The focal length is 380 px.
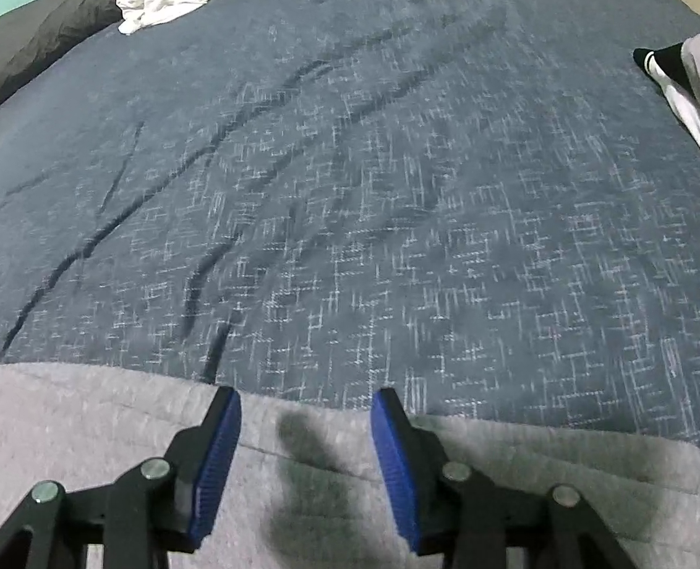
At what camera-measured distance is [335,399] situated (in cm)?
17.3

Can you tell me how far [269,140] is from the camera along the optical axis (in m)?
0.275

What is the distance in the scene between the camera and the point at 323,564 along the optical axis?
109mm

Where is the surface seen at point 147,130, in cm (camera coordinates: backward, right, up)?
(-32.6, -20.1, 16.1)

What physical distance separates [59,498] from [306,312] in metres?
0.154

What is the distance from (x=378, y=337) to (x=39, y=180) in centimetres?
45.0

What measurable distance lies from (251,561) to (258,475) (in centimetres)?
3.6

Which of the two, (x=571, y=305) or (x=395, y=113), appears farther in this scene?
(x=395, y=113)

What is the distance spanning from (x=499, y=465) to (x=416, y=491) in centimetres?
6.4

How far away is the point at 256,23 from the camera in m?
0.418

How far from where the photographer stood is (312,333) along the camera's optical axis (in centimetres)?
19.3

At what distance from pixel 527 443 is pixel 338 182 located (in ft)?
0.609

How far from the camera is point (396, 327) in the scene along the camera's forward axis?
18.5cm

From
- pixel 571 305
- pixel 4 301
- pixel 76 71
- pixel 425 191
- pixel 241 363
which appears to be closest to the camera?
pixel 571 305

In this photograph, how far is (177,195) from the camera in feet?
0.871

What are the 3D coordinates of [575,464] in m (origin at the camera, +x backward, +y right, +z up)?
(-0.111, 0.086, -0.064)

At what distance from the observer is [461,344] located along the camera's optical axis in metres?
0.174

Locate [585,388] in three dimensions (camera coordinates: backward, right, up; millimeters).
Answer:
(-147, 110, -45)

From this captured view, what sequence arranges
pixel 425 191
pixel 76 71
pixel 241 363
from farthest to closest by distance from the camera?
1. pixel 76 71
2. pixel 425 191
3. pixel 241 363

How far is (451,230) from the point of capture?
0.206 metres

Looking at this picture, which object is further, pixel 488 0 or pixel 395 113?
pixel 488 0

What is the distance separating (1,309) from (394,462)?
1.260 ft
